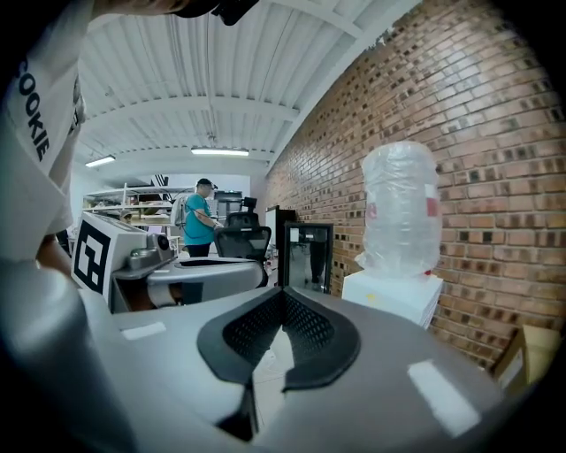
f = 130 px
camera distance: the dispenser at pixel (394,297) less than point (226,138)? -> Yes
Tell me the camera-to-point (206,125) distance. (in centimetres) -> 191.8
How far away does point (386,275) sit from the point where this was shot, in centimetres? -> 35.4
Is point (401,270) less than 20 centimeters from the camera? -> No
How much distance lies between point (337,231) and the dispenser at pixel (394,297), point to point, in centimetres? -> 81.7
